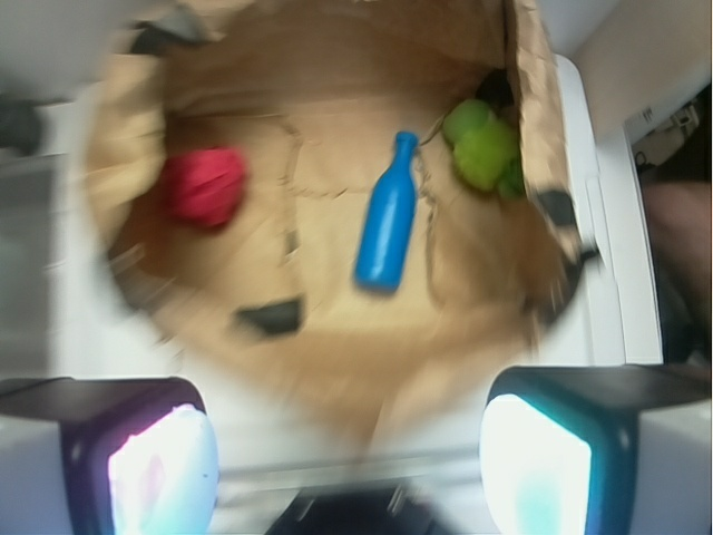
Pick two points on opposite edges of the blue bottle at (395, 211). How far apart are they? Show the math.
Real span ≈ 3.1 cm
Edges: (369, 206), (414, 215)
Span in the image = √((414 − 369)² + (215 − 206)²) = 46 px
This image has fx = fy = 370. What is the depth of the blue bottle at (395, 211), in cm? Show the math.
Depth = focal length × real span / span in the image = 370 × 3.1 / 46 = 24.9 cm
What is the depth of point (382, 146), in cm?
26.8
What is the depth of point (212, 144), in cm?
26.2
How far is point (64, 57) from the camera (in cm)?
24.2
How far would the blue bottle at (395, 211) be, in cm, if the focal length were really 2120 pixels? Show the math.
Depth = focal length × real span / span in the image = 2120 × 3.1 / 46 = 142.9 cm
